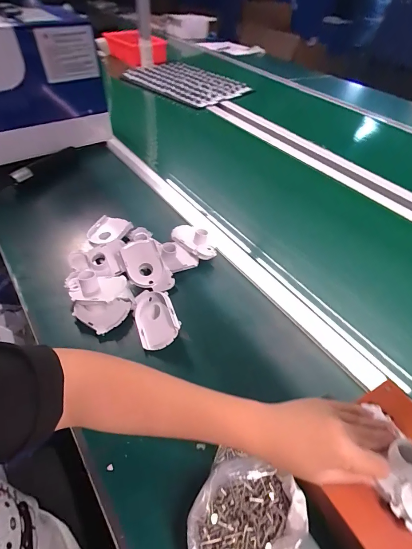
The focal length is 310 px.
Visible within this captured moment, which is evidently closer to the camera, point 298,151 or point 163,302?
point 163,302

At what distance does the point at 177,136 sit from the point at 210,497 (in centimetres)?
116.7

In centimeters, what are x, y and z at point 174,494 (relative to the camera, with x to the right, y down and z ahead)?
(-3.5, 24.4, 34.5)

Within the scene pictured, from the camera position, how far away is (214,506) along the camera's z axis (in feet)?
1.015

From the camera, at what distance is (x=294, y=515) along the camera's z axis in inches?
11.82

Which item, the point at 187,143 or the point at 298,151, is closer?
the point at 298,151

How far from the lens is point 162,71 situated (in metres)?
1.247

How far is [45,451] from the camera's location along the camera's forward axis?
0.485 m

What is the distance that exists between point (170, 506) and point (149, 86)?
1368mm

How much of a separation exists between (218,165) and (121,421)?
1265 mm

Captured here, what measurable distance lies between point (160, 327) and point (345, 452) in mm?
277

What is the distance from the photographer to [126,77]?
120.5 centimetres

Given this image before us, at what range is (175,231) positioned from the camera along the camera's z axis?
601mm

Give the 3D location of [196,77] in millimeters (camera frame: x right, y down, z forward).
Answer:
(-37, -772, 1219)

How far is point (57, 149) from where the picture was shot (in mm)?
782

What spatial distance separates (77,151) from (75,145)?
0.123 feet

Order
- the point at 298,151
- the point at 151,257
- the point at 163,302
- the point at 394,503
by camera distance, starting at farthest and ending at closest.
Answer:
1. the point at 298,151
2. the point at 151,257
3. the point at 163,302
4. the point at 394,503

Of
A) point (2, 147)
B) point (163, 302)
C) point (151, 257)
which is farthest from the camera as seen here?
point (2, 147)

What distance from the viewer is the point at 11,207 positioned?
0.729m

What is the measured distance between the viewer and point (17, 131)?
2.350 feet

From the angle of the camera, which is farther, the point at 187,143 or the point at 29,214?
the point at 187,143

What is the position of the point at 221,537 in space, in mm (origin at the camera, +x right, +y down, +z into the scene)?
(14, 248, 293)

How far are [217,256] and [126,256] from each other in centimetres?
16.6
